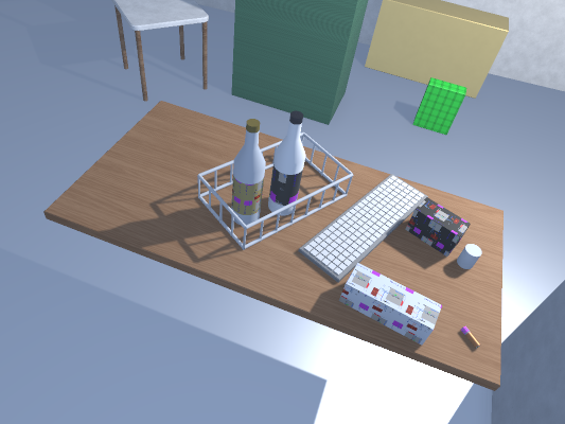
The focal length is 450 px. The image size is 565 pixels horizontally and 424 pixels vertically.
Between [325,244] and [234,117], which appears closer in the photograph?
[325,244]

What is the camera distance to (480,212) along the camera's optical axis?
4.353ft

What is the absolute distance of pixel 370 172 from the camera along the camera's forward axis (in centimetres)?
139.2

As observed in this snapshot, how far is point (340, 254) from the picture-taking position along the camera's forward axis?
1.13 meters

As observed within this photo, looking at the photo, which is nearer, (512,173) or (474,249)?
(474,249)

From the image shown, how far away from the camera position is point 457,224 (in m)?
1.16

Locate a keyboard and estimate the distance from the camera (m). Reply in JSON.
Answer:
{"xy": [362, 227], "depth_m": 1.210}

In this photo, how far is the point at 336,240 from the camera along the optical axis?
1.17 metres

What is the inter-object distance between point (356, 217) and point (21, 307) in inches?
52.11

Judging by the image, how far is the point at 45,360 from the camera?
158.3cm

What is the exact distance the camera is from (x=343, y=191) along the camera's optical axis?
4.279ft

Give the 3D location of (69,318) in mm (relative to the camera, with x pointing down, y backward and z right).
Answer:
(400, -1701, -799)

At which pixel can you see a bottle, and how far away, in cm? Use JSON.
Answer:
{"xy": [248, 176], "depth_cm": 105.8}

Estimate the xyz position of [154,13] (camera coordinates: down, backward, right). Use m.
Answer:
(-1.086, -2.471, -0.700)

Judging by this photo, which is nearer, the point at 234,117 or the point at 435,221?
the point at 435,221

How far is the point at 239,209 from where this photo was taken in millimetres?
1146

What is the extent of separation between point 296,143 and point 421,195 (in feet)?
1.52

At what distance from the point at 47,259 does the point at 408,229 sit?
4.806 ft

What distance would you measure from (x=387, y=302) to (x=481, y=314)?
269 mm

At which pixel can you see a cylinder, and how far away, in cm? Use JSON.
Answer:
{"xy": [469, 255], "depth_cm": 113.9}

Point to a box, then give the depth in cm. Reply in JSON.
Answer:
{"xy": [390, 303], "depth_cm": 98.7}
